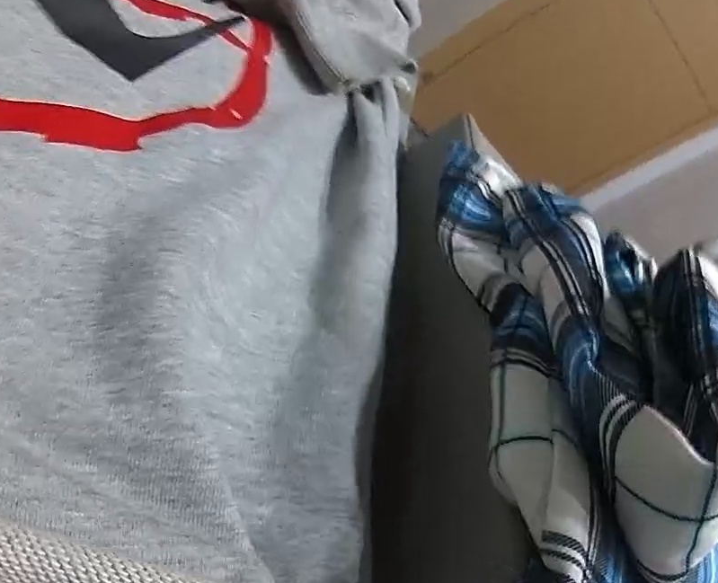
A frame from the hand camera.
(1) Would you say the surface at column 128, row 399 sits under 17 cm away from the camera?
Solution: yes
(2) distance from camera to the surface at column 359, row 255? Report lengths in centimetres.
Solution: 19.9 cm
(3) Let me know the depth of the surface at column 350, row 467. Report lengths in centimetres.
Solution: 13.8 cm
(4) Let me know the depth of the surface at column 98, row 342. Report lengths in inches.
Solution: 4.1 in
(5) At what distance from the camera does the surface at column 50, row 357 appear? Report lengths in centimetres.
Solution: 9.6 cm
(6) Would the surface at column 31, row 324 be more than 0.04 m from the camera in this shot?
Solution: yes
